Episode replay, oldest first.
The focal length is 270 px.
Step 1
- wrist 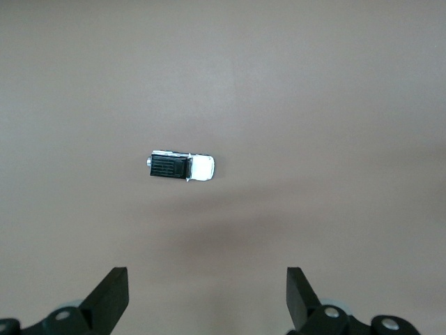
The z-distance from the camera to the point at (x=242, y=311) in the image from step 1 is 62.3 cm.
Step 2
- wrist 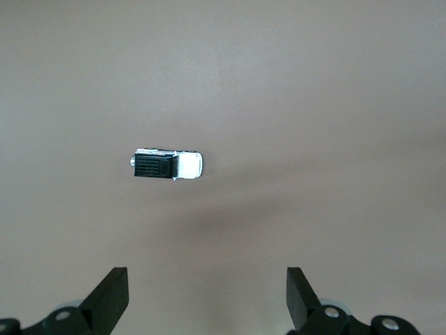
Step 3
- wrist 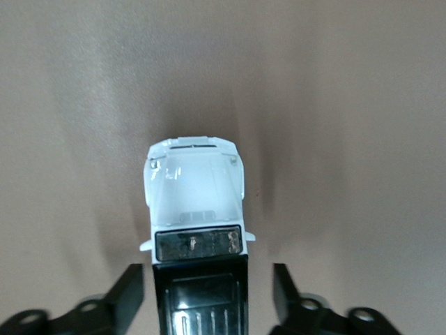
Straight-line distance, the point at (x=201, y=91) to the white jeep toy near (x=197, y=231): 7.7 cm.
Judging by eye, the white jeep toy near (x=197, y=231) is 12.5 cm from the camera.
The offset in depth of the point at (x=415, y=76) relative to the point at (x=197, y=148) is 3.5 cm.
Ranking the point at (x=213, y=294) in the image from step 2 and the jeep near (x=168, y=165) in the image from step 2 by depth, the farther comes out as the point at (x=213, y=294) in the image from step 2.
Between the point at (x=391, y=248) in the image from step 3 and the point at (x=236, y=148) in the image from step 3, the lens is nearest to the point at (x=236, y=148) in the image from step 3.
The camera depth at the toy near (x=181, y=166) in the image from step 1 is 52.4 cm.
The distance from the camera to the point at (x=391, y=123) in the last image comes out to 17.2 cm.
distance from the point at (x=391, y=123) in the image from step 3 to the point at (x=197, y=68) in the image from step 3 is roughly 12.7 cm
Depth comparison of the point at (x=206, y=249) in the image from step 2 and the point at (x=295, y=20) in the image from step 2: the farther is the point at (x=206, y=249) in the image from step 2.
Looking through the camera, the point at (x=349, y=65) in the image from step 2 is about 50.9 cm away.
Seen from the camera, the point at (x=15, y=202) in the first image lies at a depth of 57.4 cm.
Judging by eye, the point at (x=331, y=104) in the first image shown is 55.3 cm from the camera.
